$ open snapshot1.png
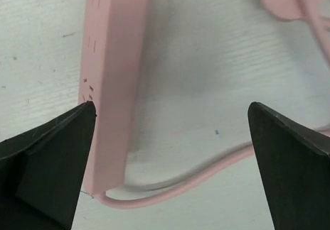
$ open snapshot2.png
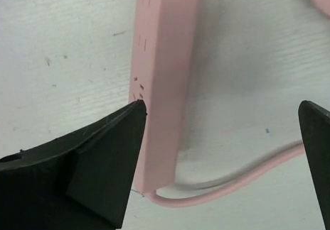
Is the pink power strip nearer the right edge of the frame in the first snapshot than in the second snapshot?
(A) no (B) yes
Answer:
A
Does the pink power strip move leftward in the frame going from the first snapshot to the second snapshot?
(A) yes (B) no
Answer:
B
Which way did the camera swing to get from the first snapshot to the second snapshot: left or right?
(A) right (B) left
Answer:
B
